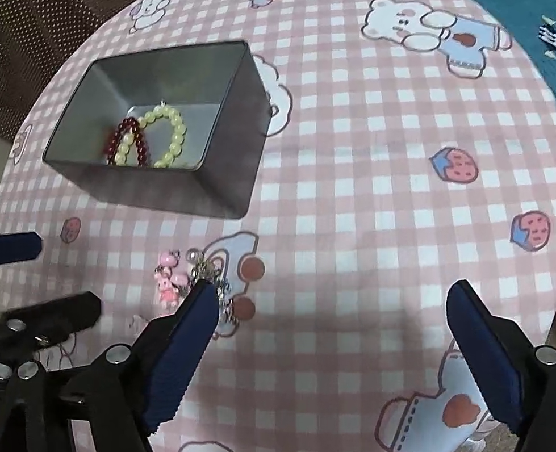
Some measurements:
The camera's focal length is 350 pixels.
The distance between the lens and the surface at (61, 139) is 22.0 cm.
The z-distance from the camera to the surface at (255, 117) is 21.9 cm.
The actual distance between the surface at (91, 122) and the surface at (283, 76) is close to 16.2 cm.
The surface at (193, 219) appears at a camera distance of 23.5 cm.
